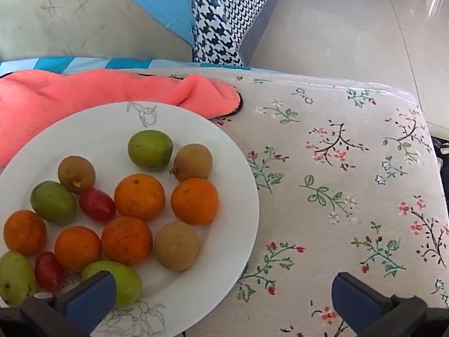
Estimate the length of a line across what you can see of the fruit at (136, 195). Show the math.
Real size ≈ 3.5 cm
Edge pixels: (114, 190), (165, 202)
Size in pixels = √((165 − 114)² + (202 − 190)²) = 52 px
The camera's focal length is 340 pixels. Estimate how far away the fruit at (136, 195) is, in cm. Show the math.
Distance = focal length × real size / size in pixels = 340 × 3.5 / 52 = 22.9 cm
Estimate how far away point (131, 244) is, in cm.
19.4
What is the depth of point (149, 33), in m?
0.35
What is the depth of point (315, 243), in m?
0.23
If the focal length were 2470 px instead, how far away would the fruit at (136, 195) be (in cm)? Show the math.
Distance = focal length × real size / size in pixels = 2470 × 3.5 / 52 = 166.2 cm
